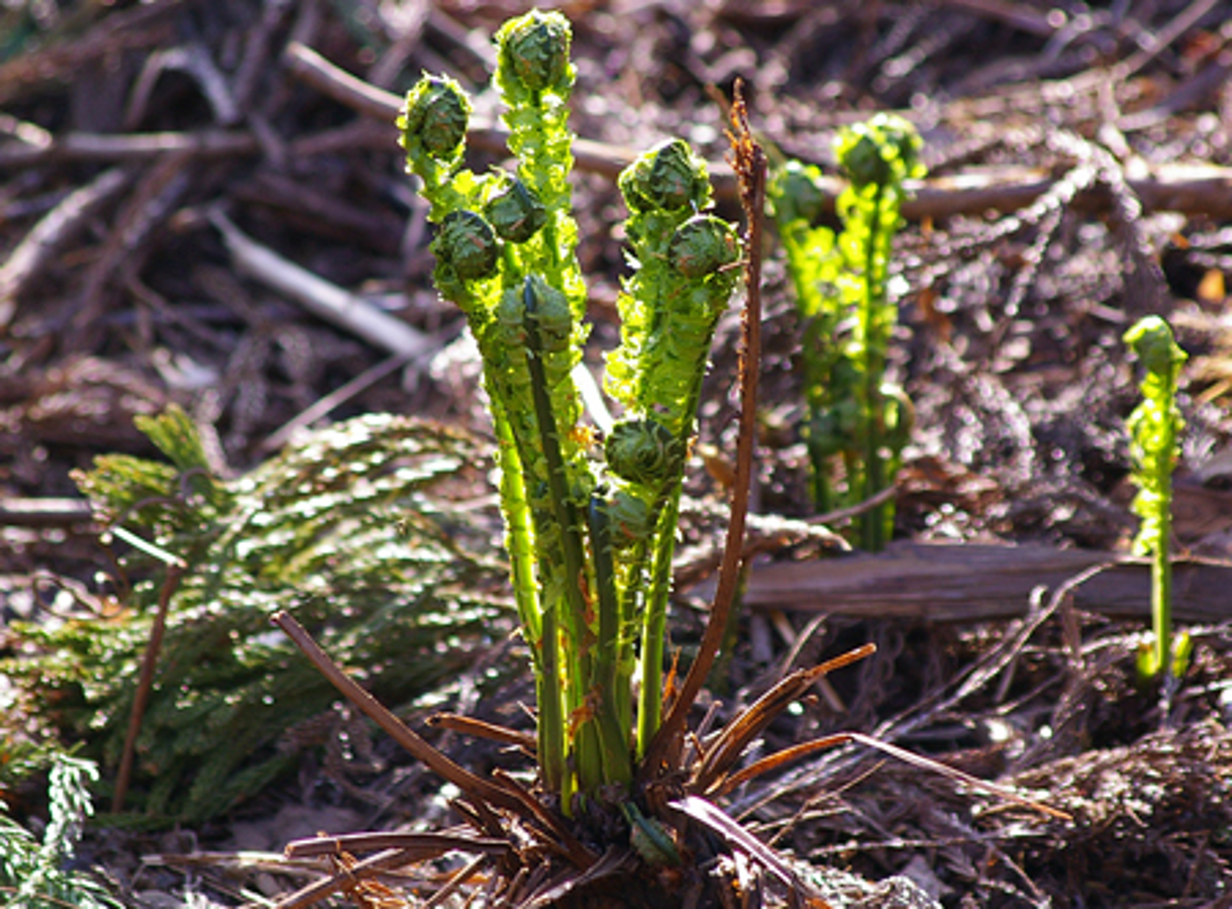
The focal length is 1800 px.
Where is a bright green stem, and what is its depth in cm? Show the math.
Position in the image: (568, 548)
Opposite edges: (529, 280), (595, 784)
Size in pixels = √((595 − 529)² + (784 − 280)²) = 508 px
Real size ≈ 16.5 cm
Depth = focal length × real size / size in pixels = 1800 × 16.5 / 508 = 58.5 cm
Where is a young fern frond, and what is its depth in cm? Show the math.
Position in the image: (537, 395)
Opposite edges: (537, 12), (620, 784)
Size in pixels = √((620 − 537)² + (784 − 12)²) = 776 px
Real size ≈ 24.5 cm
Depth = focal length × real size / size in pixels = 1800 × 24.5 / 776 = 56.8 cm
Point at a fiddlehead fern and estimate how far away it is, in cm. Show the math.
Position in the image: (1156, 483)
Opposite edges: (1153, 316), (1159, 674)
Size in pixels = √((1159 − 1153)² + (674 − 316)²) = 358 px
Real size ≈ 13.7 cm
Depth = focal length × real size / size in pixels = 1800 × 13.7 / 358 = 68.9 cm
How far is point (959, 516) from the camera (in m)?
0.834
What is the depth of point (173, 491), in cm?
80.3
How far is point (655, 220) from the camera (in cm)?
55.7
